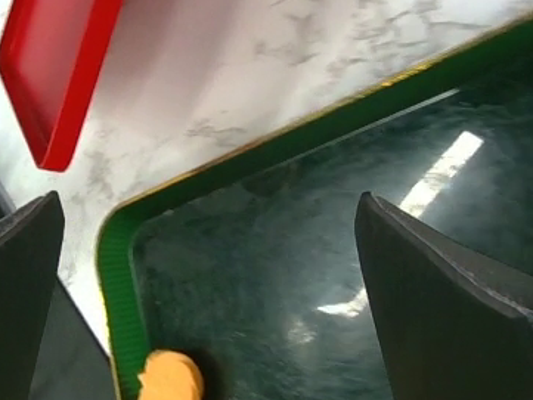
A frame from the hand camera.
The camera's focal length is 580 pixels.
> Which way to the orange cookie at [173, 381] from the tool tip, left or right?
Left
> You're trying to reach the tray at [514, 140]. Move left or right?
Right
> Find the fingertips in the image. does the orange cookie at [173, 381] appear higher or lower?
Lower
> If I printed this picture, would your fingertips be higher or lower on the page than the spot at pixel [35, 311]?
Higher
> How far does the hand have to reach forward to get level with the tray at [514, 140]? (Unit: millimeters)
Approximately 69 mm
